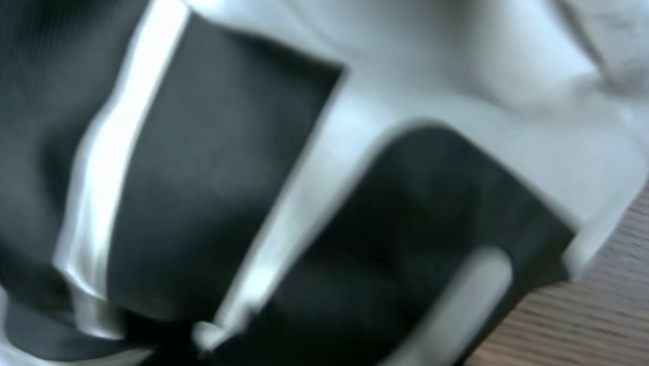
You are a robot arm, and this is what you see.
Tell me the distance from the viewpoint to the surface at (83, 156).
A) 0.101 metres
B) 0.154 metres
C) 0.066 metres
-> A
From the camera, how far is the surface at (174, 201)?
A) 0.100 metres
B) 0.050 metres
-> A
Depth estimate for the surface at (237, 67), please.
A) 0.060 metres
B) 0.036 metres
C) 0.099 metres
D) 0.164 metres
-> C
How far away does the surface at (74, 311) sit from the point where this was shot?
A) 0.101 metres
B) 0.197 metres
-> A
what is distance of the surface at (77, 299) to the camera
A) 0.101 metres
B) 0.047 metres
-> A
